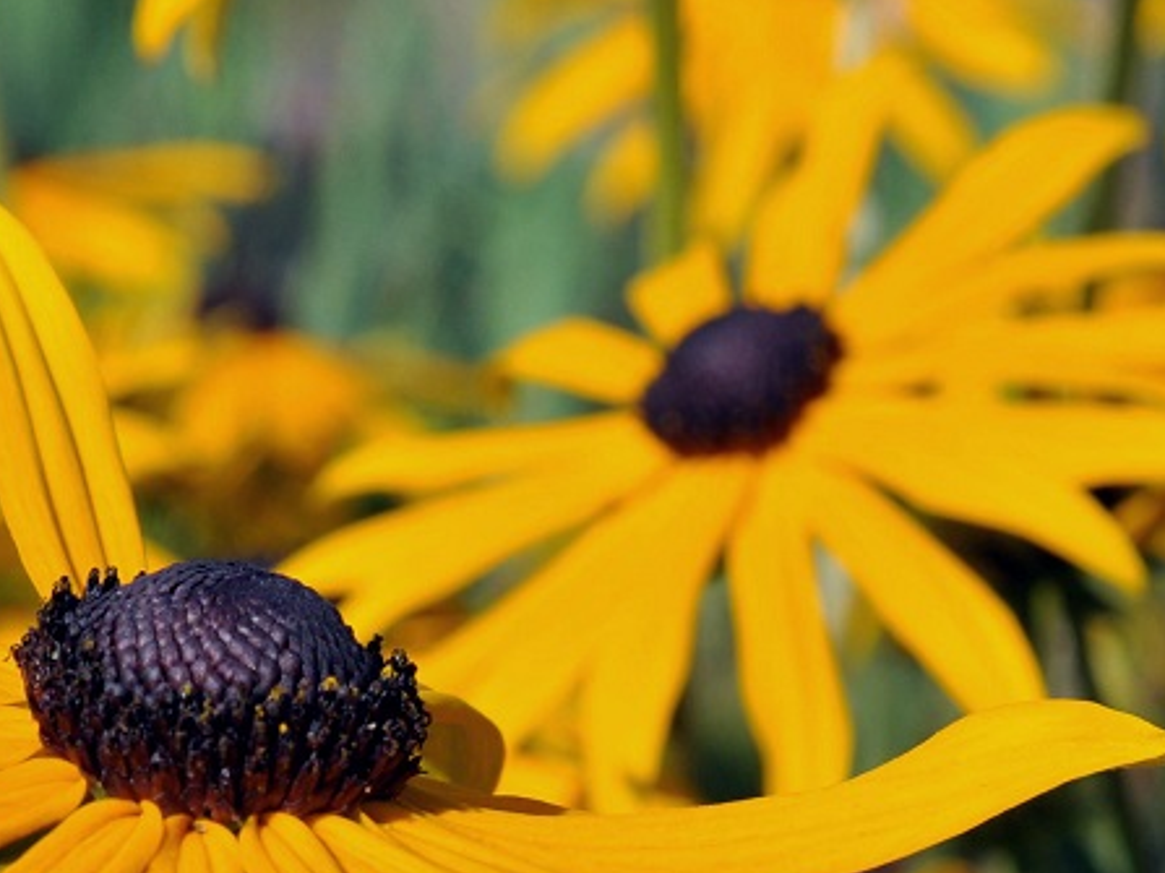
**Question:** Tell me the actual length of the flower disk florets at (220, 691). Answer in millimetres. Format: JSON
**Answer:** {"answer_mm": 18}

